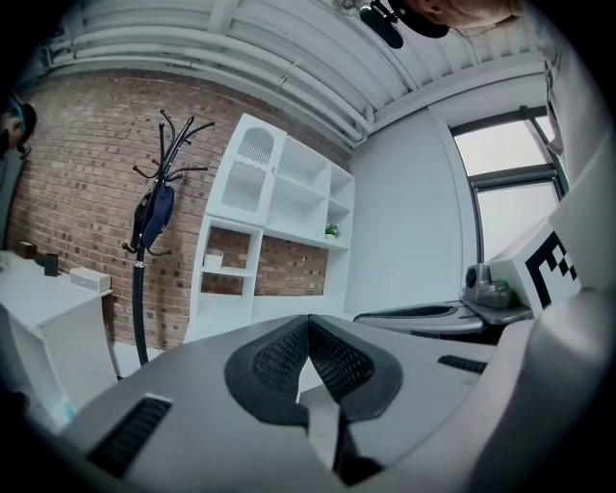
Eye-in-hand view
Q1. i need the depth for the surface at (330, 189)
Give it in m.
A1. 1.347 metres

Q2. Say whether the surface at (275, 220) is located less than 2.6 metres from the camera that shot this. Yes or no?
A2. yes

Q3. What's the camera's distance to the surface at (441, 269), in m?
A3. 0.826 metres

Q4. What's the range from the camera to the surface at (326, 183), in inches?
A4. 41.9 inches

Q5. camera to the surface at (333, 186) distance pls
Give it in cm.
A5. 133.5 centimetres

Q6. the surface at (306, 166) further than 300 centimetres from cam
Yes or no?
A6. no

